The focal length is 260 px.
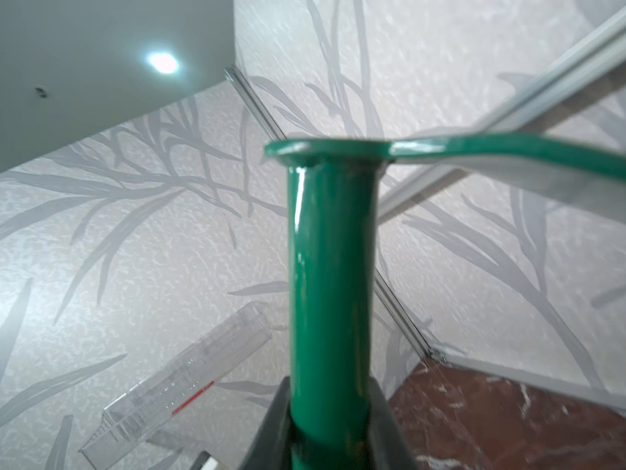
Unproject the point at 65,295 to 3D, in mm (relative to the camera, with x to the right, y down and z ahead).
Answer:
(-530, 121, 597)

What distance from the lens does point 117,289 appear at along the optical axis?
0.620 meters

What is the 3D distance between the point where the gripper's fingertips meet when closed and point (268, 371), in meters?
0.629

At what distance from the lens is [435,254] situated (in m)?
0.519

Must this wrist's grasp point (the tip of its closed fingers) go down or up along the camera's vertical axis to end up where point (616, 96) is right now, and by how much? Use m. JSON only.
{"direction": "up", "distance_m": 0.167}

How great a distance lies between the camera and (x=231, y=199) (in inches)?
28.41

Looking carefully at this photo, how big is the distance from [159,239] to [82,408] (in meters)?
0.349

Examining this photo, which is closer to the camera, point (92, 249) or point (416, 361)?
point (92, 249)

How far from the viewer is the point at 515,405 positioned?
421 millimetres

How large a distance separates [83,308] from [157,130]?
0.427 metres

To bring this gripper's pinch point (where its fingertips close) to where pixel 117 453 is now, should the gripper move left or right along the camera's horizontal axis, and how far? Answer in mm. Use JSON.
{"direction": "left", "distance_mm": 353}

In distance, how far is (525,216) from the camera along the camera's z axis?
0.341m

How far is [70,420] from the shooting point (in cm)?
55.7

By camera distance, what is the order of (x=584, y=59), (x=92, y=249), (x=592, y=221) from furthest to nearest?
(x=92, y=249) → (x=592, y=221) → (x=584, y=59)

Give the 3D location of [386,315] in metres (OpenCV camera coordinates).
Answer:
(0.214, 0.215, 0.748)

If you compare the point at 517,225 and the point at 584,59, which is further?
the point at 517,225

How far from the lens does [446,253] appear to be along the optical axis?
1.624 ft

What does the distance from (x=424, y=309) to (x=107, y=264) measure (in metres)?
0.759

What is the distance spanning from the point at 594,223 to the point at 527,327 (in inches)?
8.66

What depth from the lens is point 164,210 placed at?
0.677 m

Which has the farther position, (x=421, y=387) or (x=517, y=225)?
(x=421, y=387)

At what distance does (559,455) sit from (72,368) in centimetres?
86.1

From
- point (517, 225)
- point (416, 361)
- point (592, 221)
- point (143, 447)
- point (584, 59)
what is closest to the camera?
point (584, 59)

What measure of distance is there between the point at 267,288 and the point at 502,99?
1.940ft

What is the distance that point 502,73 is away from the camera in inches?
11.16

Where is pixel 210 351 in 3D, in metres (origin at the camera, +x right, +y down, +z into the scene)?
(-0.239, 0.255, 0.632)

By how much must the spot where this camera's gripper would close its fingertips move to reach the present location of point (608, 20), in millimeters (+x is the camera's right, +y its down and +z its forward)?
(214, -200, 91)
